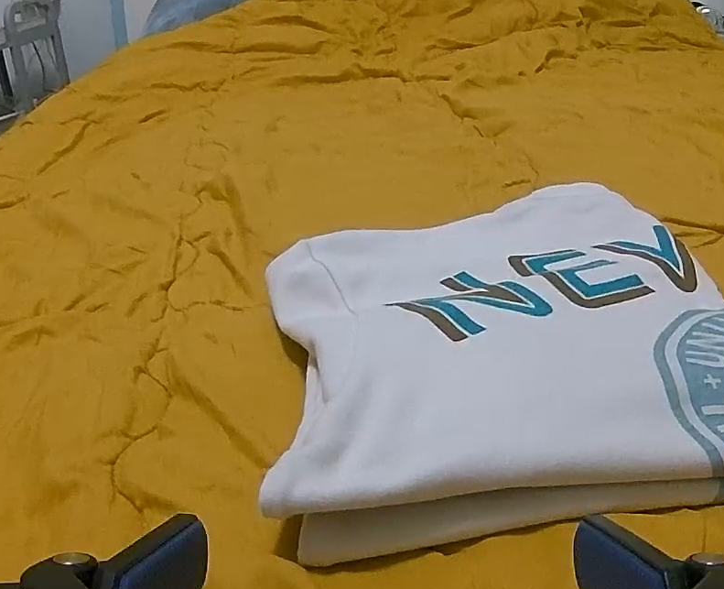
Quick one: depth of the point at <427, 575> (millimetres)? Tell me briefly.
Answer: About 219mm from the camera.
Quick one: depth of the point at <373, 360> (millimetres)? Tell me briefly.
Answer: About 301mm from the camera.
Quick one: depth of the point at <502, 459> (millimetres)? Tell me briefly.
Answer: About 233mm from the camera.
